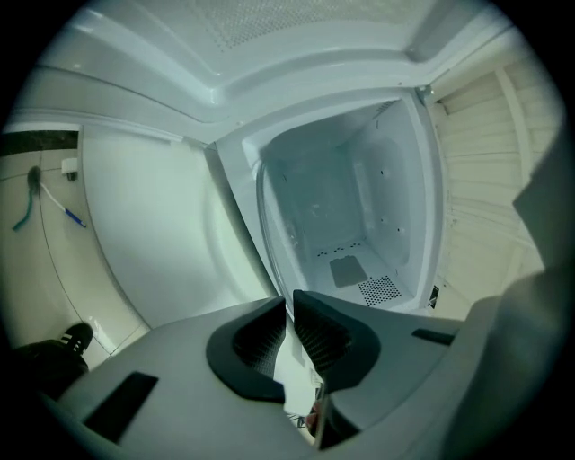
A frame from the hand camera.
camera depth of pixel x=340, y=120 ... 15 cm
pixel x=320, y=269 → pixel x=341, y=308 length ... 27 cm
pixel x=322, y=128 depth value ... 18 cm
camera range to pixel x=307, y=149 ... 28 cm
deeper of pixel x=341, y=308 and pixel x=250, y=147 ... Pixel x=250, y=147
